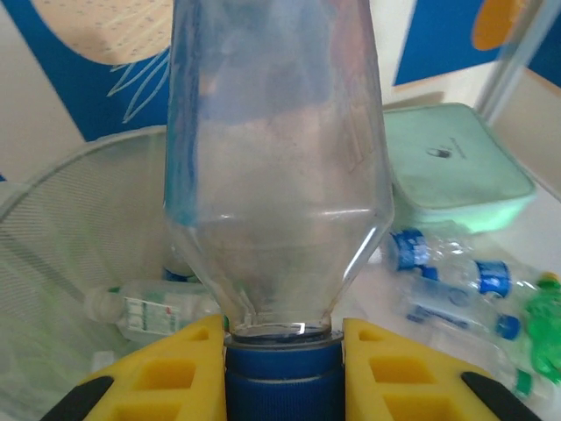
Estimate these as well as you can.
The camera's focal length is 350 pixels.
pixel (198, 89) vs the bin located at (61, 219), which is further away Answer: The bin located at (61, 219)
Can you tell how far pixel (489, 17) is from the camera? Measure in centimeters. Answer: 61.9 centimetres
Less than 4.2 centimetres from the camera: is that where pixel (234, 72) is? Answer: No
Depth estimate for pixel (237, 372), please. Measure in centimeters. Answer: 7.2 centimetres
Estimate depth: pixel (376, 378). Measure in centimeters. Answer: 6.9 centimetres
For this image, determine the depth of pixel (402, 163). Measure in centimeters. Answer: 58.2 centimetres
